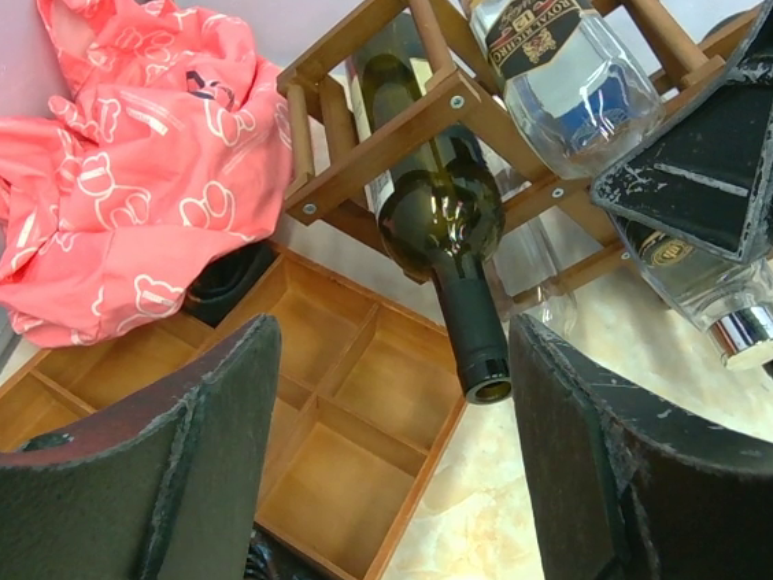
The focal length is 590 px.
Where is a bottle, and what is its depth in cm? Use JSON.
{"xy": [583, 102], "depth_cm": 29.5}
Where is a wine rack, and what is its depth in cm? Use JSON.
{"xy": [325, 196], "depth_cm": 34.0}
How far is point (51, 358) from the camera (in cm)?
39.5
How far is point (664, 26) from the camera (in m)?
0.364
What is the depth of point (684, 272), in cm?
32.7
